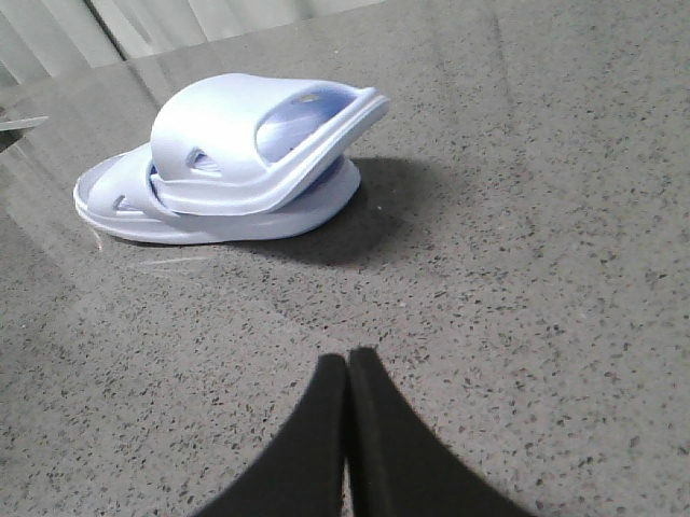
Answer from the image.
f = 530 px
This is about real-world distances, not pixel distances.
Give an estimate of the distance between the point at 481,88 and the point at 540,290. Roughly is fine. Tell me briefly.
Just about 20 centimetres.
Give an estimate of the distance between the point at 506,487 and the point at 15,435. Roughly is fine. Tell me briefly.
Just about 26 centimetres.
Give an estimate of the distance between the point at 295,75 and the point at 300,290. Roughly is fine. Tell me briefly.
Just about 33 centimetres.
